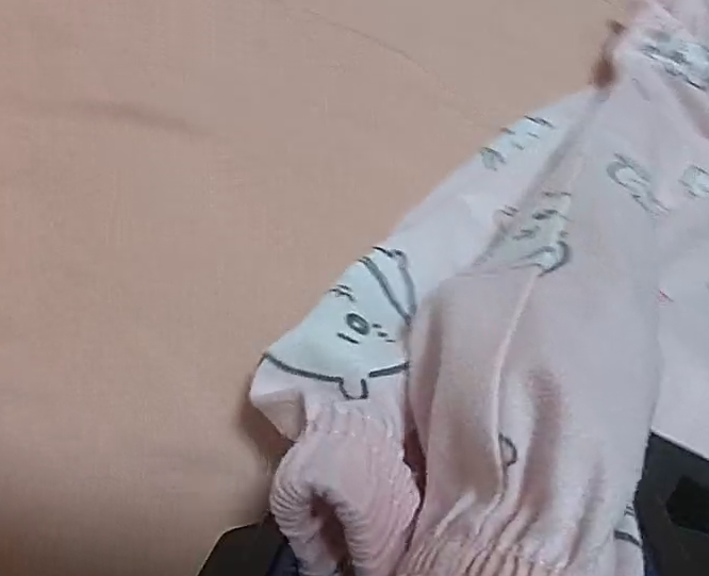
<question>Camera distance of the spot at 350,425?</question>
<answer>4.5 inches</answer>
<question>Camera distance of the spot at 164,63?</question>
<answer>6.8 inches</answer>
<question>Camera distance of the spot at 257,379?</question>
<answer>5.7 inches</answer>
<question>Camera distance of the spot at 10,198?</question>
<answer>5.5 inches</answer>
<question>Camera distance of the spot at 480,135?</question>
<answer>9.1 inches</answer>
